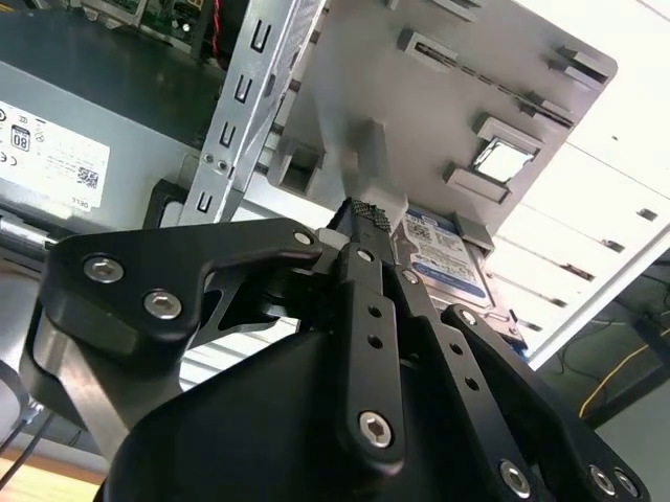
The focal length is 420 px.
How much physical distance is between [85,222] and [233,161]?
102 mm

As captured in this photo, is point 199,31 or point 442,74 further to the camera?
point 442,74

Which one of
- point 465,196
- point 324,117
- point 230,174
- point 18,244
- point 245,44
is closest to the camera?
point 245,44

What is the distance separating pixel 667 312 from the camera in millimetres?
1439

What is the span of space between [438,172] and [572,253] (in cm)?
17.0

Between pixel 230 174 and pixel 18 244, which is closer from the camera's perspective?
pixel 230 174

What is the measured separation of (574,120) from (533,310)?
0.218 m

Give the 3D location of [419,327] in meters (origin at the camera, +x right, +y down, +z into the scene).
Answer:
(0.021, 0.019, 0.102)

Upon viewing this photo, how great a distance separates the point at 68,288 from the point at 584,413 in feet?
7.171

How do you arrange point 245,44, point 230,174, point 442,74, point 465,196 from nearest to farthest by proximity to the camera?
1. point 245,44
2. point 230,174
3. point 442,74
4. point 465,196

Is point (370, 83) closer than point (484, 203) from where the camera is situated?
Yes

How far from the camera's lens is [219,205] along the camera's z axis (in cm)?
20.5

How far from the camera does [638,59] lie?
12.44 inches

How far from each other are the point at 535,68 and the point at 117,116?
293mm

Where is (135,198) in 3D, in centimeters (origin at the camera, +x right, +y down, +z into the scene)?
(-10.4, -2.7, 21.9)

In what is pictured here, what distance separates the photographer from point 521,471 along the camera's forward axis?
0.067 meters

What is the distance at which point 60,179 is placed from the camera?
215 mm

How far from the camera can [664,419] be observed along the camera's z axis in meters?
1.561

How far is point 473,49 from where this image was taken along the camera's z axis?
310 millimetres

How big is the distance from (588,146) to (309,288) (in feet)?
1.130

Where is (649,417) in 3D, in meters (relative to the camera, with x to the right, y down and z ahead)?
(1.243, 0.663, 1.612)

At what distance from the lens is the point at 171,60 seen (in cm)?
28.5

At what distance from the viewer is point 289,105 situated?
1.126 feet
